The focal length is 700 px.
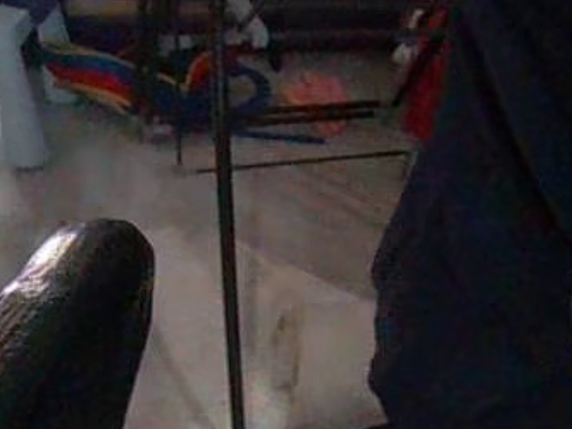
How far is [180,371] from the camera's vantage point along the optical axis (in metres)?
1.034

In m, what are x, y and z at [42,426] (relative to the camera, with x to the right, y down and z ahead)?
(-0.023, 0.020, 0.067)

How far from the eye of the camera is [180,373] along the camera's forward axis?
1031 mm

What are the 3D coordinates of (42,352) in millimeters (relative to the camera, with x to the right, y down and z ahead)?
(-24, 14, 70)

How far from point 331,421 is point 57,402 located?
0.970m

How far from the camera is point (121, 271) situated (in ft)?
0.293

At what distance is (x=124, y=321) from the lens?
8.8cm

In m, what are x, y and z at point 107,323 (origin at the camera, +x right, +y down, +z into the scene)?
(-0.020, 0.013, 0.082)

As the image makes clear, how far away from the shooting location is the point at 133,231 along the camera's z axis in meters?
0.100

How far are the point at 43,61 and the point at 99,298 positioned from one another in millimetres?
1343

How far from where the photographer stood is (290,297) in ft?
3.821

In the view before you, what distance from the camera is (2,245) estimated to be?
3.894 ft

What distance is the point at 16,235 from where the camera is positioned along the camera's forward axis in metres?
1.208

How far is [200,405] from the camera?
995 millimetres
